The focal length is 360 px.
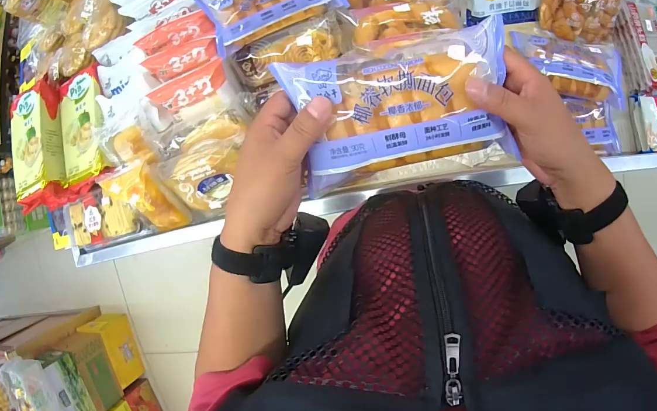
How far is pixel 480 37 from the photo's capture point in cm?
24.1

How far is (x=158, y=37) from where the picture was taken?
47.5 cm

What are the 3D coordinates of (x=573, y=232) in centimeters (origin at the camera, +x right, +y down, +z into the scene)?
(21.5, 1.7, 26.3)

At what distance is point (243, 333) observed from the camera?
304 millimetres

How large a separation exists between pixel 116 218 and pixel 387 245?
522mm

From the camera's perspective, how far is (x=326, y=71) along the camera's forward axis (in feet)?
0.884

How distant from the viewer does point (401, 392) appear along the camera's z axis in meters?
0.177

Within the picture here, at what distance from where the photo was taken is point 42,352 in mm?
1088

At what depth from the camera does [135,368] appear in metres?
1.432

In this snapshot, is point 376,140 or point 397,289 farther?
point 376,140

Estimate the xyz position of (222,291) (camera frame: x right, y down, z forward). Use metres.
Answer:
(-0.095, 0.075, 0.306)

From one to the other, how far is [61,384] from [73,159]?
3.556ft

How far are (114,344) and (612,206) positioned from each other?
70.83 inches

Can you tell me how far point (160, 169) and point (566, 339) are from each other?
1.832 feet

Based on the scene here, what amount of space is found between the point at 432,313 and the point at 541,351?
0.239 feet

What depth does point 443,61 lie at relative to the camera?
10.44 inches

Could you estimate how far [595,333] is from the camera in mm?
170

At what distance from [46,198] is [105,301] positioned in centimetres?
127.2

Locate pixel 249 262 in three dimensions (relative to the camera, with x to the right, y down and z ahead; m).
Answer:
(-0.066, 0.047, 0.295)
